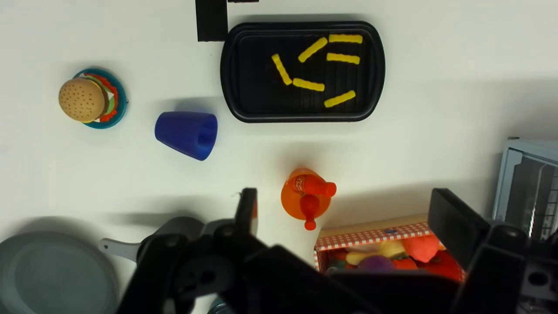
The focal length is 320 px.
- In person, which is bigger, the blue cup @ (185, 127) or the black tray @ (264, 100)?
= black tray
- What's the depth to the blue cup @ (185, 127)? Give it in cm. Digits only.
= 48.6
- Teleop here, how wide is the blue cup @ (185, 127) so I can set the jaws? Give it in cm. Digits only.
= 6.5
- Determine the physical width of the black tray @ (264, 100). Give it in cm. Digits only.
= 15.2
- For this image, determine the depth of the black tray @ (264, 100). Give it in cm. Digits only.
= 53.1
